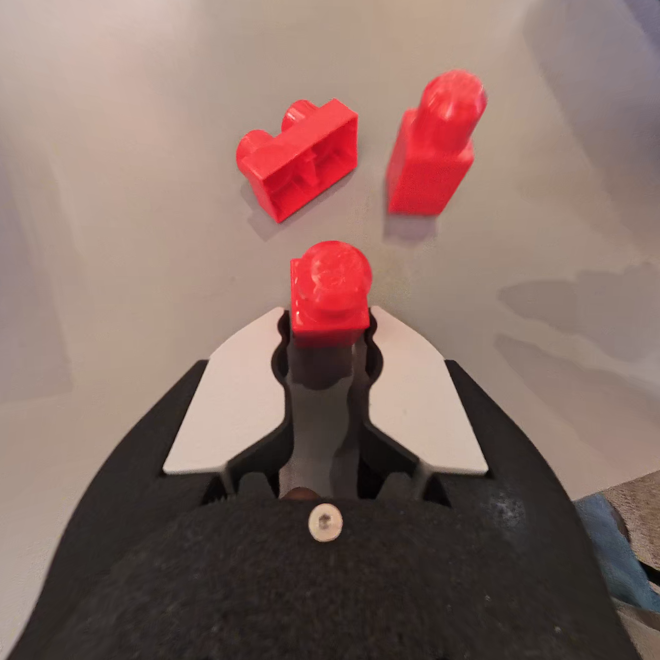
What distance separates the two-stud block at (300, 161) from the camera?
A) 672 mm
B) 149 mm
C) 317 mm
B)
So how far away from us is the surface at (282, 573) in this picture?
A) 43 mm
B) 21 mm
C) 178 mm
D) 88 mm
A)
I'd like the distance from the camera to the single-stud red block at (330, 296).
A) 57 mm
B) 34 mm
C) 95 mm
C)
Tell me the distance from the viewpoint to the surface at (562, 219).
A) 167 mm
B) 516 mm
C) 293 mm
A)
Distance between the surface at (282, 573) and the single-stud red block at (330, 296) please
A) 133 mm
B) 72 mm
B)
